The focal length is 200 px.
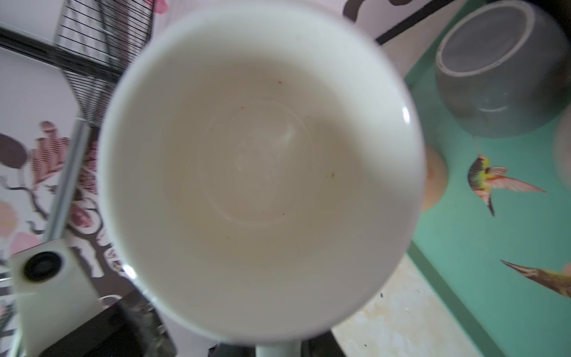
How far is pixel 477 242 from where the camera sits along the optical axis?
202 millimetres

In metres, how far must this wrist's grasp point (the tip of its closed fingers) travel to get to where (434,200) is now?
0.228

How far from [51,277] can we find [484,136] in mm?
419

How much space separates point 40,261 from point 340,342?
364 mm

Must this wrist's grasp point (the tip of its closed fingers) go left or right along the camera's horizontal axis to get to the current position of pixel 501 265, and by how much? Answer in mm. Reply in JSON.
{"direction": "right", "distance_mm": 210}

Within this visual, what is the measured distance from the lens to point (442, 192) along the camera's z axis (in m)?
0.227

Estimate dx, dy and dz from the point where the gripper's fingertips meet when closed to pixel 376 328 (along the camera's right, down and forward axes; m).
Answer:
(0.133, 0.147, 0.170)

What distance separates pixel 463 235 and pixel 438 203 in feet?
0.121

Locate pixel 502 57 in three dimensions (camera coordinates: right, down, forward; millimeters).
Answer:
(155, -72, 137)

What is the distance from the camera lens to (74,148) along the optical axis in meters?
0.502

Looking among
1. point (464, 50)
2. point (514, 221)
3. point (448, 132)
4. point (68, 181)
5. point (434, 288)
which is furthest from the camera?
point (68, 181)

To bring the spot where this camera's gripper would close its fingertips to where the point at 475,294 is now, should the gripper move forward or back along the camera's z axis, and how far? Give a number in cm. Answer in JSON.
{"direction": "forward", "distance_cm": 10.2}

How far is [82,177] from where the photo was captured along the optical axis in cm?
52.4

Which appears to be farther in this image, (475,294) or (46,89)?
(46,89)

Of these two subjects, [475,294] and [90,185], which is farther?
[90,185]

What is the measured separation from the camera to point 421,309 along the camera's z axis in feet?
0.757

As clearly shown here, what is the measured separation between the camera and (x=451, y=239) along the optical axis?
0.716ft

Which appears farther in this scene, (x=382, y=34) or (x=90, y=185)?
(x=90, y=185)

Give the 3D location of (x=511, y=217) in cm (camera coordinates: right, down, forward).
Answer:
(21.8, 4.2, 18.6)

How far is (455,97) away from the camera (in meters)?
0.174

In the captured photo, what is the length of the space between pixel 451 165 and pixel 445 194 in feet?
0.104

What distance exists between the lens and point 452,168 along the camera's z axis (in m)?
0.229

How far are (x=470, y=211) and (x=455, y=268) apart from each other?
0.058m

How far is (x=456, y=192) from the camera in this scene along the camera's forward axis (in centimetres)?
22.2

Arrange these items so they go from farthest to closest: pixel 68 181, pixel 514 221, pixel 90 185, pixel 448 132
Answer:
pixel 90 185, pixel 68 181, pixel 448 132, pixel 514 221

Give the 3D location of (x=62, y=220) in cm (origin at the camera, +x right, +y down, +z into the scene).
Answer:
(-51.5, 11.6, 47.9)

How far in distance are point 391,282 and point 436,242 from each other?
7.6 centimetres
